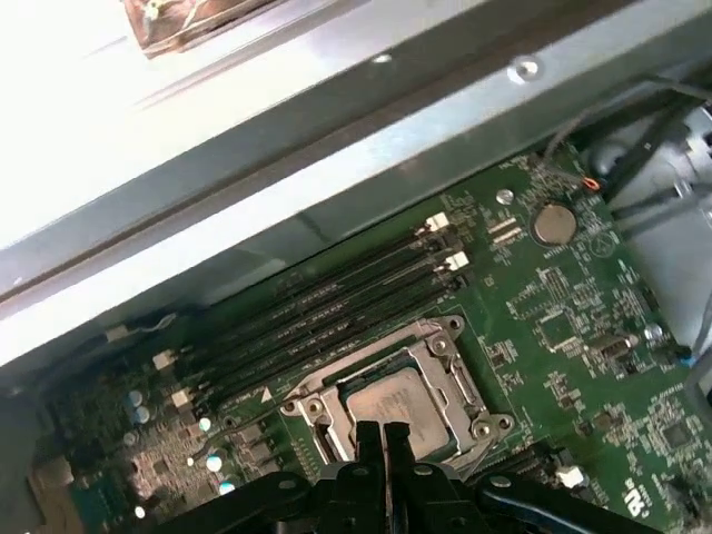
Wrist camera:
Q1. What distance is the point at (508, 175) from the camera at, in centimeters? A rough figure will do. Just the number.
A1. 22

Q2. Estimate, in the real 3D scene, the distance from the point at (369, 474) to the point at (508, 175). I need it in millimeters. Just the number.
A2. 169

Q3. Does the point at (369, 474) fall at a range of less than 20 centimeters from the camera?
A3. Yes

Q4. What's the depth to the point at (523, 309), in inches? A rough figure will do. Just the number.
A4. 9

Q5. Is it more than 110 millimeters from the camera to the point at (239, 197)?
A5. No

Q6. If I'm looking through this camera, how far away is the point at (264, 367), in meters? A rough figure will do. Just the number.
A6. 0.23

